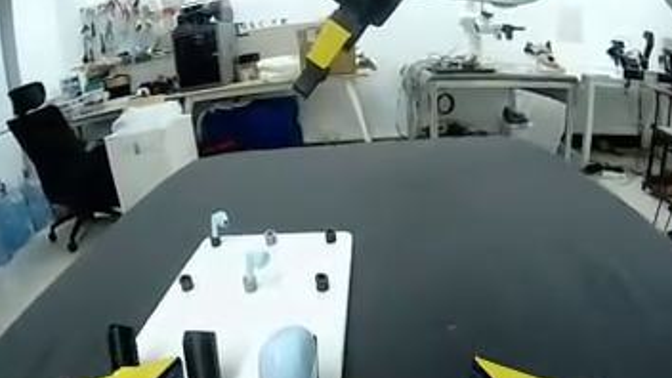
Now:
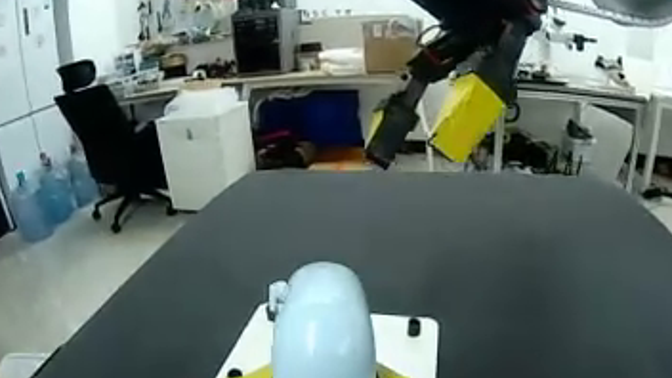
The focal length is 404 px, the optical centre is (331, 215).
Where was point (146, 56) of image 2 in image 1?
[90, 78]
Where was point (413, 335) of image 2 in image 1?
[330, 242]
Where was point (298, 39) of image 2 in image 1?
[237, 50]
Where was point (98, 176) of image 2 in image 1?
[52, 197]
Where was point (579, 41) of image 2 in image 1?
[507, 30]
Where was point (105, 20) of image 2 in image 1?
[50, 44]
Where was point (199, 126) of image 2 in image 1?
[146, 140]
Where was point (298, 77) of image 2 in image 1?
[238, 87]
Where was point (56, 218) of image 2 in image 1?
[14, 243]
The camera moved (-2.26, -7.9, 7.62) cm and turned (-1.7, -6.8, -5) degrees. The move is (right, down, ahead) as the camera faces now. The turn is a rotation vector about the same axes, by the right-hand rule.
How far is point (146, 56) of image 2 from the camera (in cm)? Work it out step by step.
In image 1: (90, 78)
Lens distortion: too large to triangulate
Depth by eye ≈ 314.6 cm
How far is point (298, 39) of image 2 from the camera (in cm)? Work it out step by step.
In image 1: (237, 50)
Lens distortion: too large to triangulate
Depth by eye ≈ 269.3 cm
